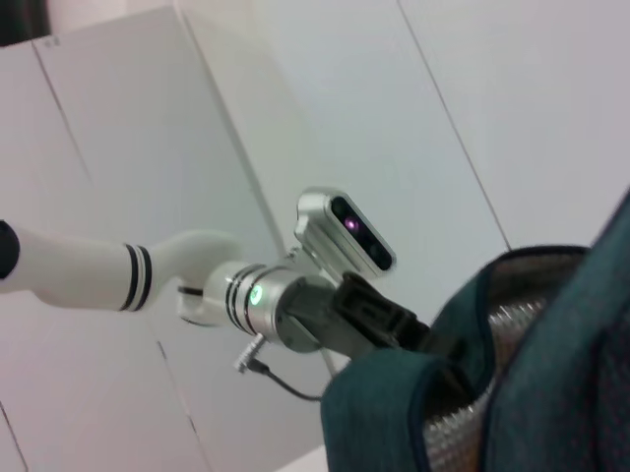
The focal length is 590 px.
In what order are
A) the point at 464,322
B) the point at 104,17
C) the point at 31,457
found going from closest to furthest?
the point at 464,322 < the point at 31,457 < the point at 104,17

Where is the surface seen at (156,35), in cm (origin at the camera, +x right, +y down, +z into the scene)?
(-42.2, -51.5, 152.8)

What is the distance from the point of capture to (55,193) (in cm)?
138.8

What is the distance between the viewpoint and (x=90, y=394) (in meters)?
1.320

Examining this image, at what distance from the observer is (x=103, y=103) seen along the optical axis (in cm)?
146.0

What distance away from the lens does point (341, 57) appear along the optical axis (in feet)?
3.053

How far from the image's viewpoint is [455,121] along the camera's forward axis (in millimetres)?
753

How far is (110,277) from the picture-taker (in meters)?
0.411

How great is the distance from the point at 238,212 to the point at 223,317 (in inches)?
42.51

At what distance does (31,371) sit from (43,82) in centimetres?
67.7

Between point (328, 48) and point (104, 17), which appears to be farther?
point (104, 17)

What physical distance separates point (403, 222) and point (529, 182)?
0.904ft

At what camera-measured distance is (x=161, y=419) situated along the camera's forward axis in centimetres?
134.0

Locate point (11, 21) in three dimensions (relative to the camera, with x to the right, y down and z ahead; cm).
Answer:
(-186.6, -130.7, 360.9)

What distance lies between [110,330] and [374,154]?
777 millimetres

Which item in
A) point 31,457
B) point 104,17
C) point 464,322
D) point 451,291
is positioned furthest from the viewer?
point 104,17

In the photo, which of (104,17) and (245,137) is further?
(104,17)

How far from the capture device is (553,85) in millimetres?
613

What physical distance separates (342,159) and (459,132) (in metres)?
0.313

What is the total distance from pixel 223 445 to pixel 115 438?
9.26 inches

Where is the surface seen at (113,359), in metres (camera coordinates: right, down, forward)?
(-0.466, 0.272, 1.345)

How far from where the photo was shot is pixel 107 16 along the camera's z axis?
212.4 centimetres

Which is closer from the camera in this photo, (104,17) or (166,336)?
(166,336)
